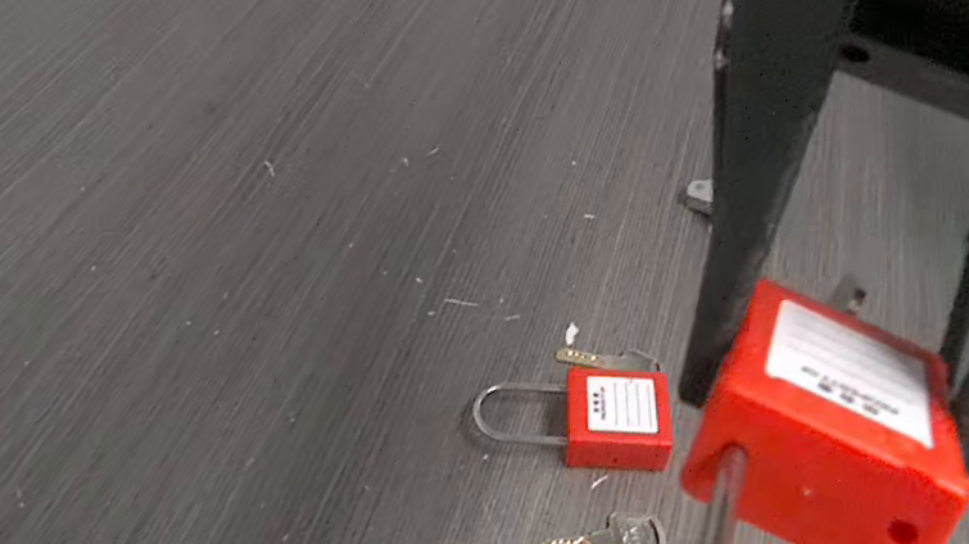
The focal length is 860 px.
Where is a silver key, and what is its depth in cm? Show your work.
Location: (626, 534)
Edges: (560, 537), (662, 533)
Apparent span = sqrt((662 - 560)^2 + (537 - 533)^2) = 102 px
Actual span ≈ 4.3 cm
Distance from the camera = focal length * actual span / apparent span = 860 * 4.3 / 102 = 36.3 cm
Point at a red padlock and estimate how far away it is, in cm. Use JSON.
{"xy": [832, 400], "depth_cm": 13.1}
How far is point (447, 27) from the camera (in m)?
0.575
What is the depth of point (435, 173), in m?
0.486
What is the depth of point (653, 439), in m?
0.371
